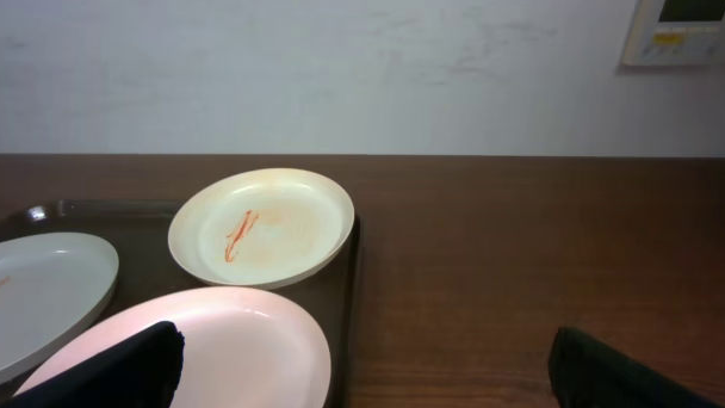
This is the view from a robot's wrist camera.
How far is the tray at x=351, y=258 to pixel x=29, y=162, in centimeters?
It comes to 58.0 centimeters.
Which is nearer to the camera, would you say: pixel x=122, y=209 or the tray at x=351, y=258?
The tray at x=351, y=258, it seems.
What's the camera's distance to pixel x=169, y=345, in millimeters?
About 90 millimeters.
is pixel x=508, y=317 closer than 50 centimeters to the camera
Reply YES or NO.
YES.
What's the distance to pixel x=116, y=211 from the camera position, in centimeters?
Estimated at 47.3 centimeters.
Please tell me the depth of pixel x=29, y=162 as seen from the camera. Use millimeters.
That's 613 millimeters.
